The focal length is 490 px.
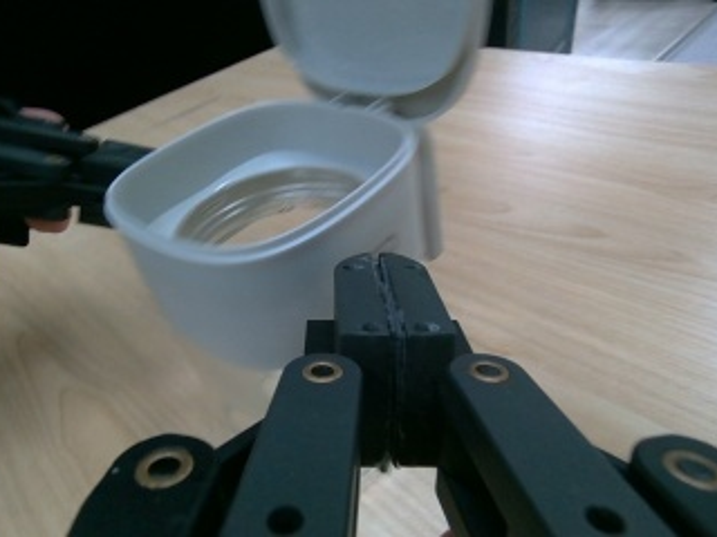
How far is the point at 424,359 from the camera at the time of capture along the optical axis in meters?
0.079

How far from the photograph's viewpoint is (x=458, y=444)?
7.4cm

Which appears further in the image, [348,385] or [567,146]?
[567,146]

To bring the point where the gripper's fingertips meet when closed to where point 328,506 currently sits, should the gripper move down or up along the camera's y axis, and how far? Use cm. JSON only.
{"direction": "down", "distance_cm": 1.7}

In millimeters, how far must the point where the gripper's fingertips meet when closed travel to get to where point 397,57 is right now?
74

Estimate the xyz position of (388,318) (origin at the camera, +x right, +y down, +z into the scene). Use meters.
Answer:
(0.005, 0.009, 0.084)

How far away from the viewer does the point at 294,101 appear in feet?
0.513

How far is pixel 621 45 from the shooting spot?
2085 mm

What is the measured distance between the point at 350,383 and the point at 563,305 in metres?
0.170

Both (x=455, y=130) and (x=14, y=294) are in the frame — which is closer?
(x=14, y=294)

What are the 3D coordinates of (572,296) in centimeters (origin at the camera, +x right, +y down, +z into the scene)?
(9.3, 1.2, 21.7)

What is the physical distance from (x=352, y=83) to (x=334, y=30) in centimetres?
1.7

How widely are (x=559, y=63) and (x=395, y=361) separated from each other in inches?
17.09

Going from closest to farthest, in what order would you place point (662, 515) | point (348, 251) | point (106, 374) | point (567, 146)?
point (662, 515), point (348, 251), point (106, 374), point (567, 146)

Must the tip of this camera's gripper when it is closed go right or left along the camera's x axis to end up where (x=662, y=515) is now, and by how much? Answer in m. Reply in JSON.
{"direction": "right", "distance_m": 0.029}

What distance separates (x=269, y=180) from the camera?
0.538 ft

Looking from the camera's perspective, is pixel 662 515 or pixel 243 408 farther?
pixel 243 408

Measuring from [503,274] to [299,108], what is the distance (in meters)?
0.129

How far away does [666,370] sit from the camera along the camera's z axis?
18.3cm

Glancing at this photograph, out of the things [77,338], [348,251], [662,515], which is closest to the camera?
[662,515]

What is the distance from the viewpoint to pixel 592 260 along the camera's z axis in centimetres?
23.3

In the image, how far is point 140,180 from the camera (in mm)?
141

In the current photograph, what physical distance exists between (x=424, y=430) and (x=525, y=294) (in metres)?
0.155

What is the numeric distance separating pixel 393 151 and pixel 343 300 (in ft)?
0.221

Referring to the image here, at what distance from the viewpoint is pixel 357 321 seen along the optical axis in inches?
3.22

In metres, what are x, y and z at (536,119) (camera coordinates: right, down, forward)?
(0.127, -0.107, 0.354)

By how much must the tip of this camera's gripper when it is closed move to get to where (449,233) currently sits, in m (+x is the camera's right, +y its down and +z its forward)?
(0.044, -0.025, 0.152)
